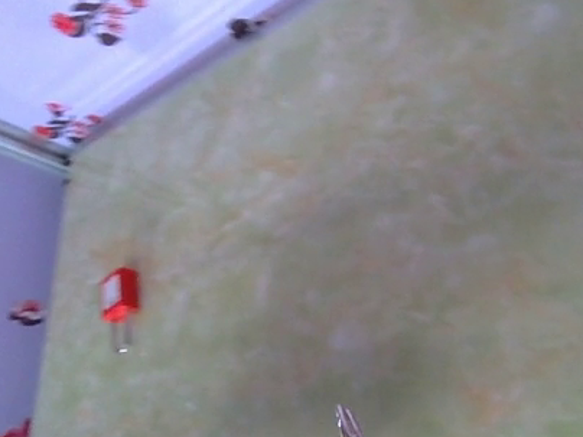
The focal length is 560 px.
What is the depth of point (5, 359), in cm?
73.9
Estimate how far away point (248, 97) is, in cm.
52.9
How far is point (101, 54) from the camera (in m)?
0.620
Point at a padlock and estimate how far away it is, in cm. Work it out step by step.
Location: (121, 286)
Opposite edges: (120, 267), (120, 352)
Size in the image = 352 - 267 = 85 px
Real size: about 8.8 cm
Depth = focal length * real size / size in the image = 560 * 8.8 / 85 = 58.0 cm
